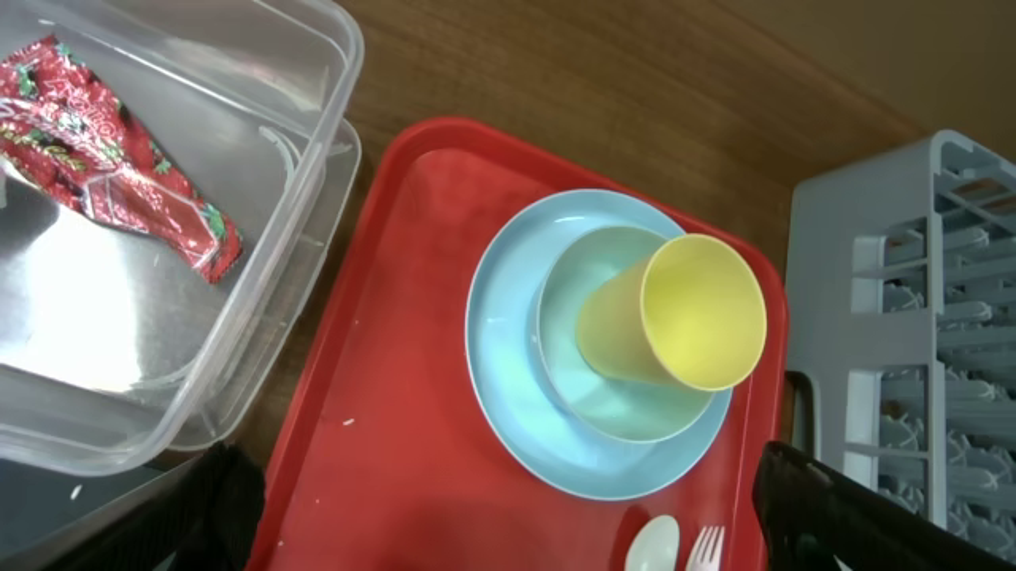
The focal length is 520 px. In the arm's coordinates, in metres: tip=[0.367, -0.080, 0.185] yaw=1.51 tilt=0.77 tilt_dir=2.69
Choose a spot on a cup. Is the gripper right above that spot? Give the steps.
Cup: at (672, 319)
Going straight down, the gripper lands at: (381, 432)
Error right in the image ≈ 0.132 m
Error up in the image ≈ 0.057 m
Image right, in the arm's axes = (cos(yaw), sin(yaw)) = (cos(1.51), sin(1.51)) = (0.061, 0.998)
Image up, in the arm's axes = (-sin(yaw), cos(yaw)) = (-0.998, 0.061)
Move = error right × image right + error up × image up = 0.132 × (0.061, 0.998) + 0.057 × (-0.998, 0.061) = (-0.049, 0.135) m
New position = tip + move = (0.367, -0.080) + (-0.049, 0.135) = (0.318, 0.055) m
Distance to move = √((-0.049)² + 0.135²) = 0.144 m
Lined up (within 0.02 m)? 0.144 ≥ 0.02, so no
